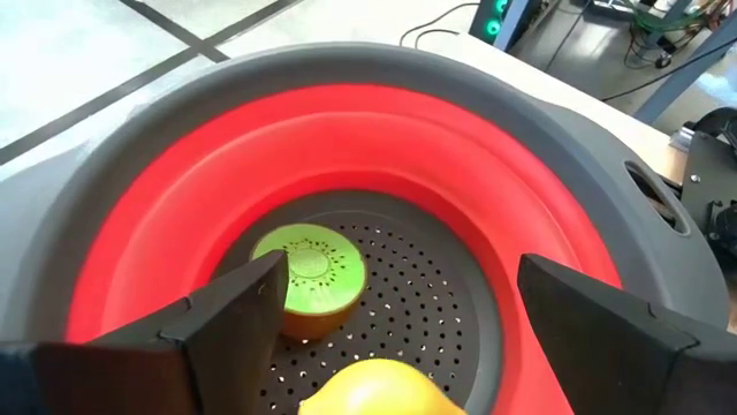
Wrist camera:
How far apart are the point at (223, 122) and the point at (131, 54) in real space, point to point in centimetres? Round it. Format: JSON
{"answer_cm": 189}
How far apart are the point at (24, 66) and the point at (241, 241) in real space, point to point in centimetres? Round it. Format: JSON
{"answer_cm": 198}
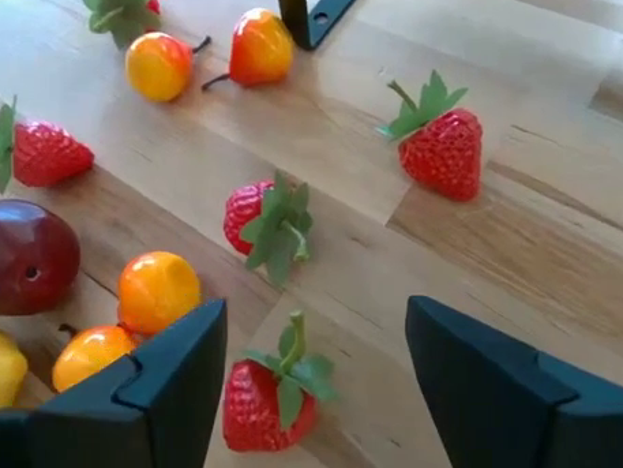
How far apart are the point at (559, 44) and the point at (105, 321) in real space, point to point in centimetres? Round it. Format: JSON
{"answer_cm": 23}
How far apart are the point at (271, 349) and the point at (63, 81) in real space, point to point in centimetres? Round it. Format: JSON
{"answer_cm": 19}
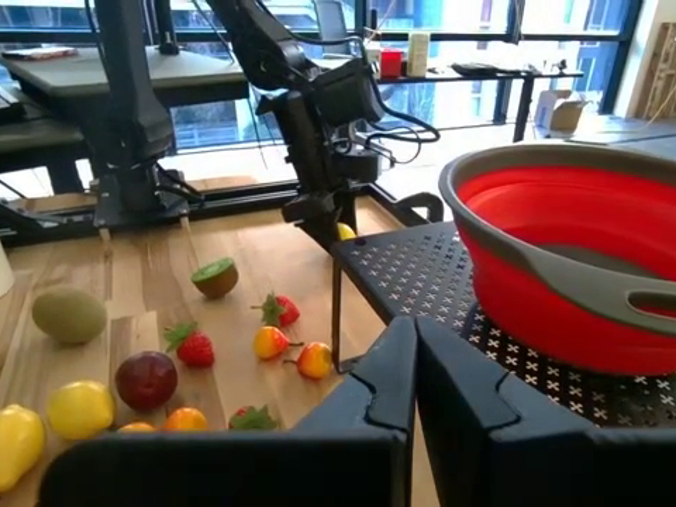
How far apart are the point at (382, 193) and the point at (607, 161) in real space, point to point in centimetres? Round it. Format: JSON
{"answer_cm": 48}
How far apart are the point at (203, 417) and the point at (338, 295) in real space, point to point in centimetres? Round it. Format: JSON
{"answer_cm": 14}
